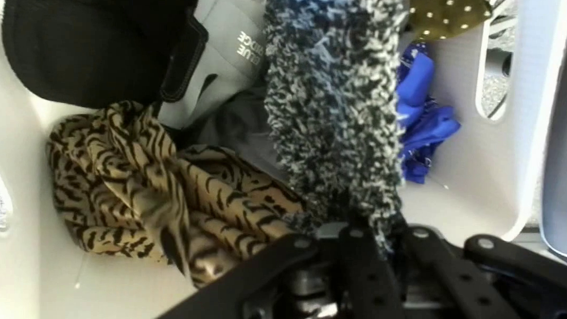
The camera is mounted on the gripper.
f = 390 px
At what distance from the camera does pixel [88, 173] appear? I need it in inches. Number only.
11.9

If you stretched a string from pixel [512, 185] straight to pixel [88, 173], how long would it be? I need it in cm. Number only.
34.1

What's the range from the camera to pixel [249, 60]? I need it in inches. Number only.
11.7

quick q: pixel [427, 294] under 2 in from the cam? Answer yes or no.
No.

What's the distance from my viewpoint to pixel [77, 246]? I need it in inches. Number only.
13.1

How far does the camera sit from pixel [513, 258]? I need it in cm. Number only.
11.0

